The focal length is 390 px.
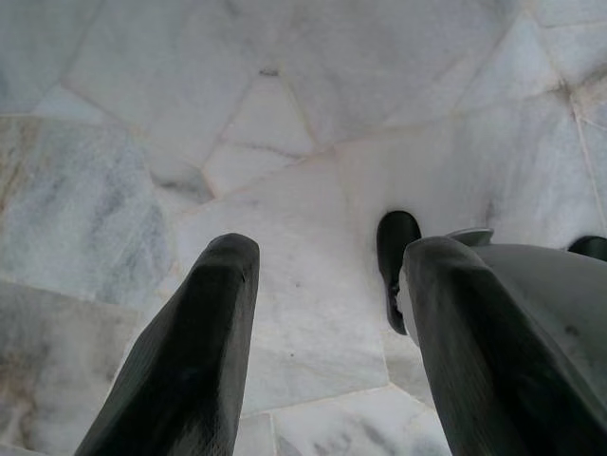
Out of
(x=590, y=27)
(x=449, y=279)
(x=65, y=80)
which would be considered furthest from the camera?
(x=65, y=80)

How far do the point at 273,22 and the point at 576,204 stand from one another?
555 millimetres

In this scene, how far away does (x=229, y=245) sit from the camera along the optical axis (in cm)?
9.0

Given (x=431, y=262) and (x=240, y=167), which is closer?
(x=431, y=262)

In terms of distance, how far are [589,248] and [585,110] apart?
0.21m

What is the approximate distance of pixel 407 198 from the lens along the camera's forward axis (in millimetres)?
613

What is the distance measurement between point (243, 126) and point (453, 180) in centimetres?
35.2

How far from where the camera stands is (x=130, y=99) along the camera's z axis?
0.67m

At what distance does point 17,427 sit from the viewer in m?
0.74

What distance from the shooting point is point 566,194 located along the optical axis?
58.7 centimetres

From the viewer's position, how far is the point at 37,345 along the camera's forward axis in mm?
730

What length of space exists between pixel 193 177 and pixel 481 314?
64.7cm

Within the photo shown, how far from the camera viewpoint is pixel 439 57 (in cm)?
59.7

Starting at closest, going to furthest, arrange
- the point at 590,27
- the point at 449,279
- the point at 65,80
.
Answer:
the point at 449,279, the point at 590,27, the point at 65,80

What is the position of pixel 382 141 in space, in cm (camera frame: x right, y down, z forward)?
(11.9, -13.9, 61.3)

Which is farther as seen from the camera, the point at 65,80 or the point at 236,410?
the point at 65,80

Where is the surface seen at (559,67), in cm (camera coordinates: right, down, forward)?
(38.0, -24.3, 58.0)

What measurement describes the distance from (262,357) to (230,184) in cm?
30.0

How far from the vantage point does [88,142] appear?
691mm

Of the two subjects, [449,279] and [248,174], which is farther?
[248,174]

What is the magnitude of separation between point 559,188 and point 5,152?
0.96 metres

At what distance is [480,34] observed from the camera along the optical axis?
23.19 inches

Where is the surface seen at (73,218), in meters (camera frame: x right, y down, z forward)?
(-0.430, -0.021, 0.706)
